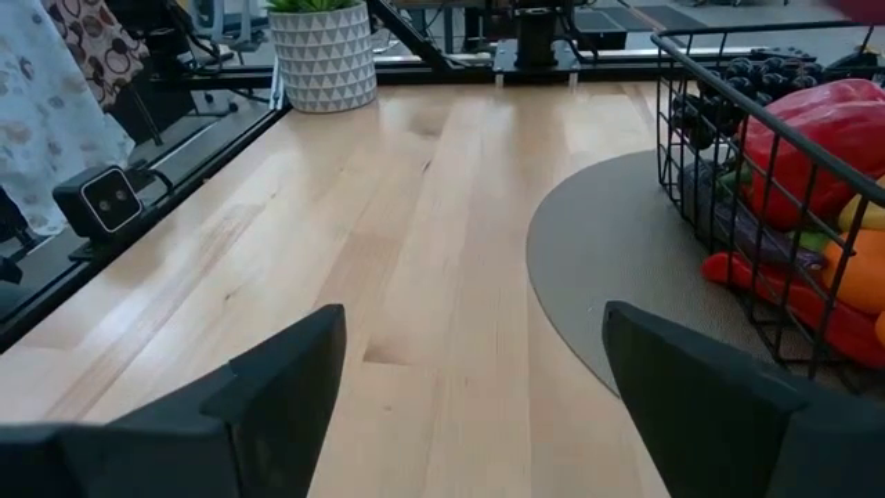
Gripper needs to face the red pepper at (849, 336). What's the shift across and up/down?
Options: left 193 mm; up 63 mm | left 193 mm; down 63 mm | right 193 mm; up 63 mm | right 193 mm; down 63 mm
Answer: right 193 mm; down 63 mm
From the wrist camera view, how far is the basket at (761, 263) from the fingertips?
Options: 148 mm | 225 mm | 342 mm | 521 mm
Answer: 225 mm
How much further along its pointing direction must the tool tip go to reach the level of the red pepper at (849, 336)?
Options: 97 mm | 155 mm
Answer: 97 mm
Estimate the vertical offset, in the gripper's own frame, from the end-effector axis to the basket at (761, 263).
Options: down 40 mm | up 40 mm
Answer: down 40 mm
